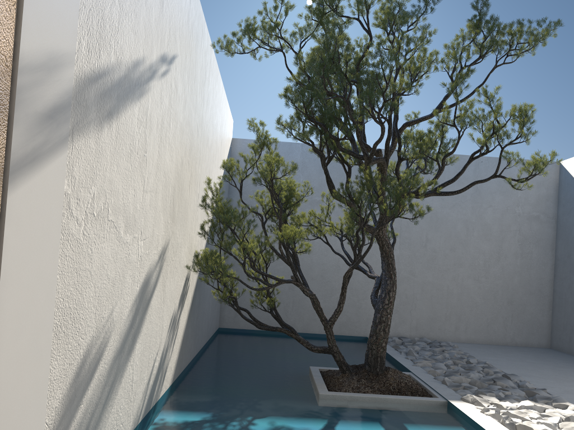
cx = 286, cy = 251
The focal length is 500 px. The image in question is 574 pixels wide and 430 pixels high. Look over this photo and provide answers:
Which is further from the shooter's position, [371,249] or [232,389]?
[371,249]

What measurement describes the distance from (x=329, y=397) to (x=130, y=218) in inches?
86.9

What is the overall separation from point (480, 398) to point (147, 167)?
299cm

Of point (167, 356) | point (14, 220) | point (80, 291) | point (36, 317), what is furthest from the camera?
point (167, 356)

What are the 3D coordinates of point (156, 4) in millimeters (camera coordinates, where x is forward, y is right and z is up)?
(2642, -694, 1313)

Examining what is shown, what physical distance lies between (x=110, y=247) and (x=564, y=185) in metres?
7.00

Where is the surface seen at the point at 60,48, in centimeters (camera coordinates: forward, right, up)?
(154, -70, 63)

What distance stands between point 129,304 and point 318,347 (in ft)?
7.12

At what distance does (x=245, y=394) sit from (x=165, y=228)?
1.48 m

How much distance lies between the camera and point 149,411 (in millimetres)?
3124

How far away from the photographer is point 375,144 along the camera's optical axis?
335 cm

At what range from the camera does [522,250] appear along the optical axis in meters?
7.28

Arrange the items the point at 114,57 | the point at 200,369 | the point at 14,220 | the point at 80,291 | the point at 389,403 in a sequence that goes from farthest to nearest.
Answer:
the point at 200,369 → the point at 389,403 → the point at 114,57 → the point at 80,291 → the point at 14,220

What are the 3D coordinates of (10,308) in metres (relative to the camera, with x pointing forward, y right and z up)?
(1.35, -0.76, -0.16)

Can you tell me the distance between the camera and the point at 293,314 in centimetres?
716

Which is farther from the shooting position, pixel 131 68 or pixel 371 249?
pixel 371 249

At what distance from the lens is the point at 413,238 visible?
724 cm

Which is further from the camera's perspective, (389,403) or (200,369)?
(200,369)

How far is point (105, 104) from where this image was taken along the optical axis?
1983 mm

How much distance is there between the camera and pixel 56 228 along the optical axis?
5.26 feet

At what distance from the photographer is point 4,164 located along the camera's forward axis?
130 cm

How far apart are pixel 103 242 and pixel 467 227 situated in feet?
20.4

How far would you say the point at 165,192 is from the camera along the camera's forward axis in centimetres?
315
